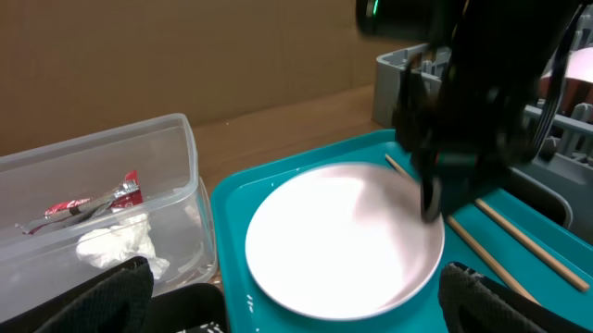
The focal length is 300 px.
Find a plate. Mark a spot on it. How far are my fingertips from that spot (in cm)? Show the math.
Where the fingertips would meet: pixel (294, 273), depth: about 9.5 cm
Plate: pixel (345, 249), depth: about 29.6 cm
Ahead = object depth - fingertip depth = 29.6 - 9.5 = 20.1 cm
Right of the fingertips: about 4.8 cm
Down from the fingertips: about 4.7 cm
Distance = sqrt(ahead^2 + right^2 + down^2) = sqrt(20.1^2 + 4.8^2 + 4.7^2) = 21.2 cm
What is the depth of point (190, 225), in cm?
26.1
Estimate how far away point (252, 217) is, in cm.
32.0
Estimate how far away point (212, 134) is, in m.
0.557
